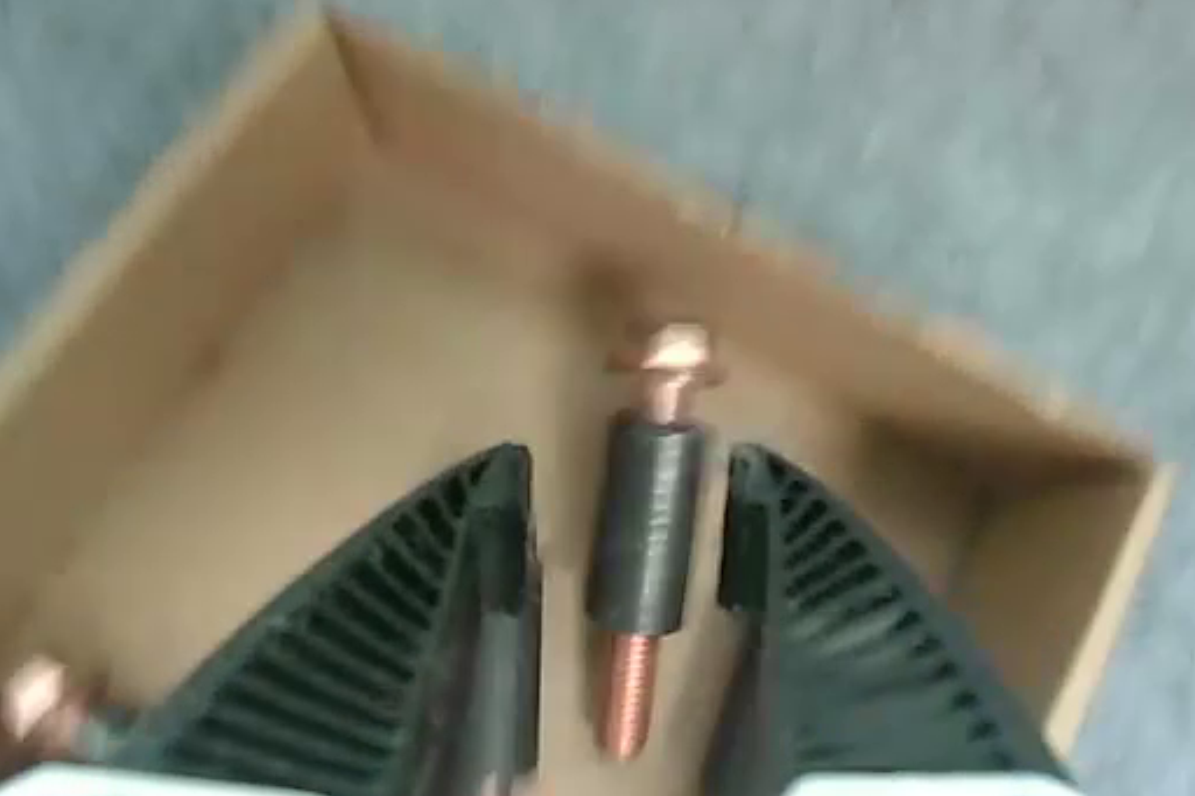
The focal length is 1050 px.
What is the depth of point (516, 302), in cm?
20.8
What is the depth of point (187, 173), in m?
0.160
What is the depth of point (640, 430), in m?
0.184
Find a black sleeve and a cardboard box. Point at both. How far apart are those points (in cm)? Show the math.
Black sleeve: at (647, 521), depth ≈ 18.0 cm
Cardboard box: at (197, 299), depth ≈ 18.0 cm
Difference across the image ≈ 8.6 cm
Depth difference = 18.0 - 18.0 = 0.0 cm
Total distance = √(difference across the image² + depth difference²) = √(8.6² + 0.0²) = 8.6 cm
